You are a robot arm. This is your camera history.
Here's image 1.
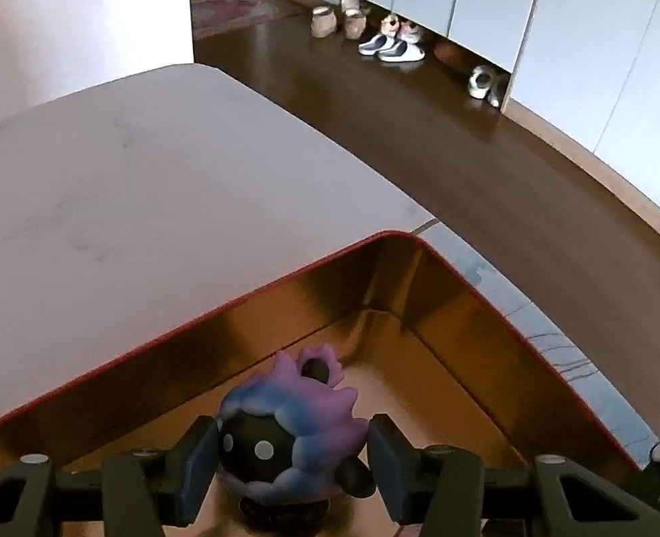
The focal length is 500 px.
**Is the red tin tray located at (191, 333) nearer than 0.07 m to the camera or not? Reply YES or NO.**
NO.

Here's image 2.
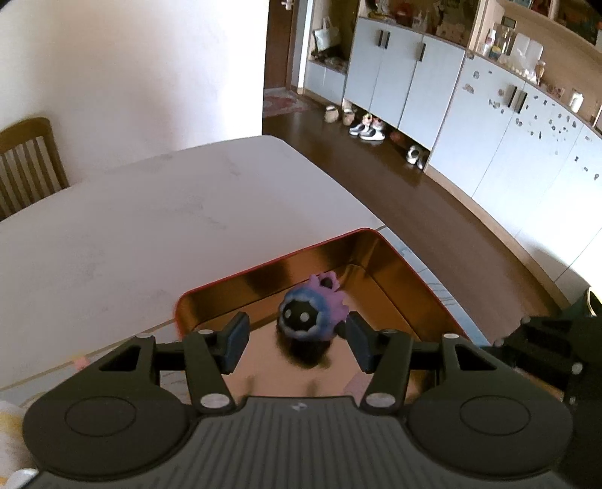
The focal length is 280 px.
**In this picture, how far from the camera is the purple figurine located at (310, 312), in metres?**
0.20 m.

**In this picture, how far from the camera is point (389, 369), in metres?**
0.07 m.

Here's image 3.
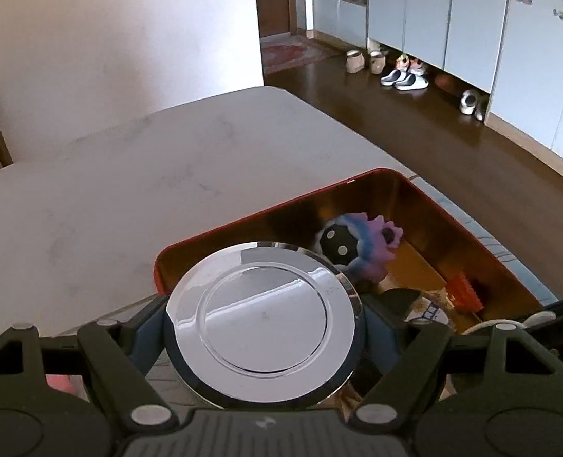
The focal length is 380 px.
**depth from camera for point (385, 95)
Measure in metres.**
2.07 m.

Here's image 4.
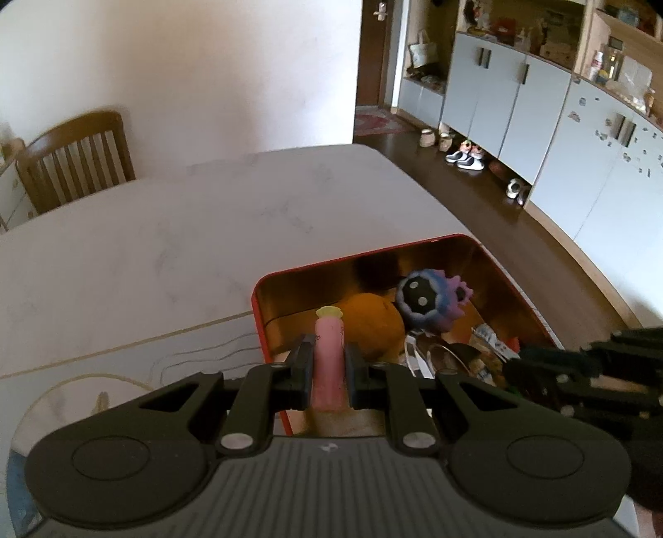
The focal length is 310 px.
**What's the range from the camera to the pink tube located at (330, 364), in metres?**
0.13 m.

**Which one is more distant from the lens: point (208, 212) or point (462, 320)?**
Point (208, 212).

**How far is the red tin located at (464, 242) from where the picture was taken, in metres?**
0.24 m.

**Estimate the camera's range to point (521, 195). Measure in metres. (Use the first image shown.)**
1.57 m.

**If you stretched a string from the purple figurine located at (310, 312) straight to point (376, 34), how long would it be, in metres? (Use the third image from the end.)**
2.29 m.

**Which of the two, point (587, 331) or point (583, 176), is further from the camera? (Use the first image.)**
Point (583, 176).

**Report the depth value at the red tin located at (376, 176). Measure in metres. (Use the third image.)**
0.27 m.

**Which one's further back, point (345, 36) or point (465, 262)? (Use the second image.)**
Point (345, 36).

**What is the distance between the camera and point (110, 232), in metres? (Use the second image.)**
0.30 m.

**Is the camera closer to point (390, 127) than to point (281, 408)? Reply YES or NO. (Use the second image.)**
NO.

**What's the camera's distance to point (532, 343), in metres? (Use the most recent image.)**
0.19 m.

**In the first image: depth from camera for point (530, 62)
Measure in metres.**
1.69 m.

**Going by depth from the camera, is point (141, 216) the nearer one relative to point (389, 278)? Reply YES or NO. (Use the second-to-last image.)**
NO.

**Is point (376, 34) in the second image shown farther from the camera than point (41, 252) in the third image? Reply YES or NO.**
YES.

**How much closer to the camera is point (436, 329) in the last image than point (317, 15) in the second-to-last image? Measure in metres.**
2.41 m.

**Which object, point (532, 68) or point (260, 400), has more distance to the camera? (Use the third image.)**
Point (532, 68).

